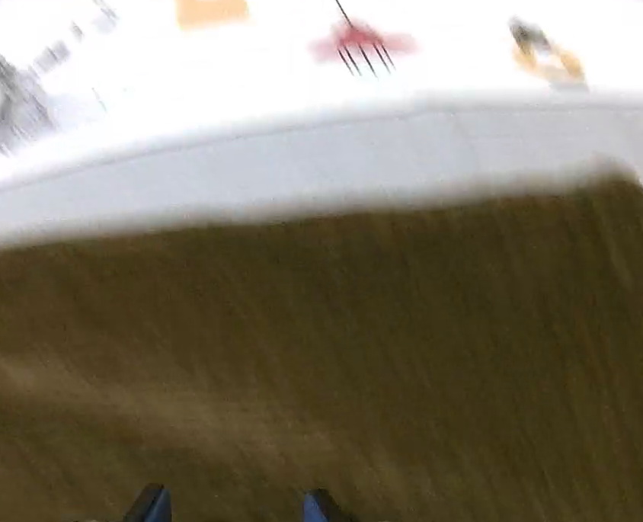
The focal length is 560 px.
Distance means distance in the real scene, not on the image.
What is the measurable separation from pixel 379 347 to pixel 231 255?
6.9 cm

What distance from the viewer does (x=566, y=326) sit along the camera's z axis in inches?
8.45

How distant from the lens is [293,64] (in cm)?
34.6

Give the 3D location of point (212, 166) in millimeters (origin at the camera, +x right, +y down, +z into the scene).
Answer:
(-55, -50, 293)

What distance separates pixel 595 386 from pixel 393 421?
0.273 feet

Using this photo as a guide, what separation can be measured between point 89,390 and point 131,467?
35mm

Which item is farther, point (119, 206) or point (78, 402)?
point (119, 206)

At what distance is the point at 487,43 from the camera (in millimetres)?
359

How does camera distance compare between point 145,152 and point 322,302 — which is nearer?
point 322,302

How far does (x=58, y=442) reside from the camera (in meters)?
0.189

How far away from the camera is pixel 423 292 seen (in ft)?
0.725

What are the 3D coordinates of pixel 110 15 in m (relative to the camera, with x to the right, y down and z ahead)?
(-0.158, -0.203, 0.409)

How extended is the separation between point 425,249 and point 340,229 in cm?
3.5

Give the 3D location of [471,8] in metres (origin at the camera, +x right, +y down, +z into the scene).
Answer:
(0.115, -0.190, 0.389)

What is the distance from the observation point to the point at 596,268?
22.6 cm

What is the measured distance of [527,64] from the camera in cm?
34.4

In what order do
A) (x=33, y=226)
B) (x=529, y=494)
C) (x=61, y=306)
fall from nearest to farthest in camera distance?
(x=529, y=494), (x=61, y=306), (x=33, y=226)

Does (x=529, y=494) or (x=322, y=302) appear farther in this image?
(x=322, y=302)

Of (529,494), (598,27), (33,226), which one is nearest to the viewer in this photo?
(529,494)

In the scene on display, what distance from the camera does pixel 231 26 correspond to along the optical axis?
0.380m

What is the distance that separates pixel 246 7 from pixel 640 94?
280 millimetres

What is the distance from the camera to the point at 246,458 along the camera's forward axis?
187mm

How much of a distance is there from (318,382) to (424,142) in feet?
0.501
